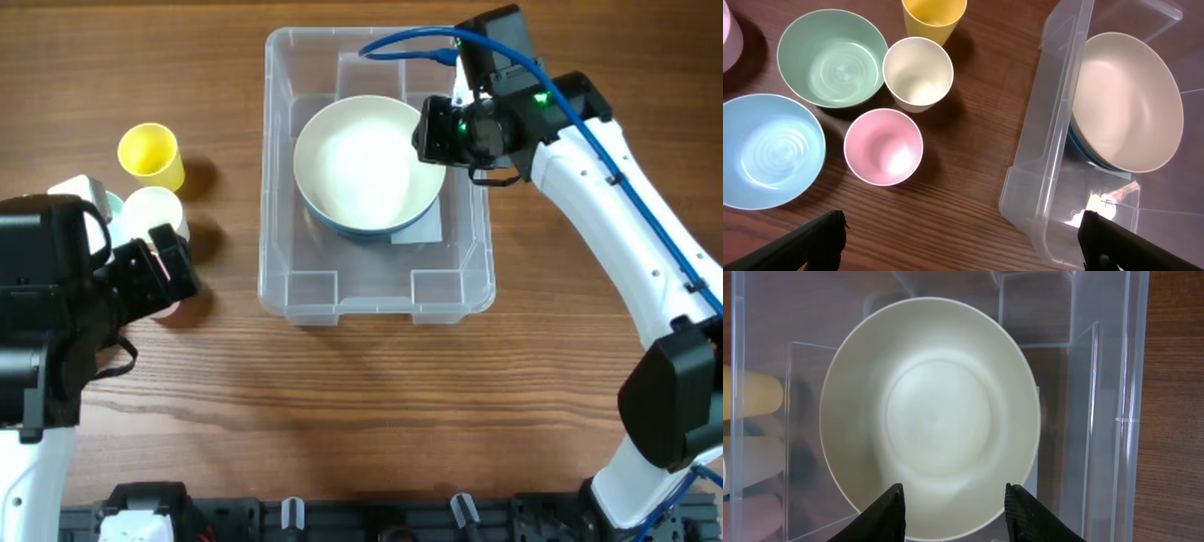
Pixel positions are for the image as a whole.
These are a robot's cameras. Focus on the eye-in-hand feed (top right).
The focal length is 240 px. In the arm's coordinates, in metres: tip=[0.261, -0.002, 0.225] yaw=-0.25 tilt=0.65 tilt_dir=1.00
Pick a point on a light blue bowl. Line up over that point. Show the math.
Light blue bowl: at (769, 151)
Where the gripper would land: (919, 188)
Gap right in the picture ≈ -0.180 m
Gap up in the picture ≈ 0.042 m
Picture right, in the arm's axes = (cos(yaw), sin(yaw)) = (cos(-0.25), sin(-0.25)) = (0.969, -0.247)
Picture up, in the arm's axes = (-sin(yaw), cos(yaw)) = (0.247, 0.969)
Move = gap right × picture right + gap up × picture up = -0.180 × (0.969, -0.247) + 0.042 × (0.247, 0.969) = (-0.164, 0.085) m
New position = tip + move = (0.261, -0.002) + (-0.164, 0.085) = (0.097, 0.083) m
Distance to move = √((-0.164)² + 0.085²) = 0.185 m
Lined up before moving (within 0.02 m)? 0.185 ≥ 0.02, so no
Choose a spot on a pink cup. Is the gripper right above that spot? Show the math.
Pink cup: at (883, 146)
Where the gripper would land: (919, 188)
Gap right in the picture ≈ -0.050 m
Gap up in the picture ≈ 0.053 m
Picture right, in the arm's axes = (cos(yaw), sin(yaw)) = (cos(-0.25), sin(-0.25)) = (0.969, -0.247)
Picture up, in the arm's axes = (-sin(yaw), cos(yaw)) = (0.247, 0.969)
Move = gap right × picture right + gap up × picture up = -0.050 × (0.969, -0.247) + 0.053 × (0.247, 0.969) = (-0.035, 0.064) m
New position = tip + move = (0.261, -0.002) + (-0.035, 0.064) = (0.226, 0.062) m
Distance to move = √((-0.035)² + 0.064²) = 0.073 m
Lined up (within 0.02 m)? 0.073 ≥ 0.02, so no
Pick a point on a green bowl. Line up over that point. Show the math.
Green bowl: at (832, 58)
Where the gripper would land: (919, 188)
Gap right in the picture ≈ -0.122 m
Gap up in the picture ≈ 0.167 m
Picture right, in the arm's axes = (cos(yaw), sin(yaw)) = (cos(-0.25), sin(-0.25)) = (0.969, -0.247)
Picture up, in the arm's axes = (-sin(yaw), cos(yaw)) = (0.247, 0.969)
Move = gap right × picture right + gap up × picture up = -0.122 × (0.969, -0.247) + 0.167 × (0.247, 0.969) = (-0.077, 0.192) m
New position = tip + move = (0.261, -0.002) + (-0.077, 0.192) = (0.184, 0.190) m
Distance to move = √((-0.077)² + 0.192²) = 0.207 m
Lined up before moving (within 0.02 m)? 0.207 ≥ 0.02, so no
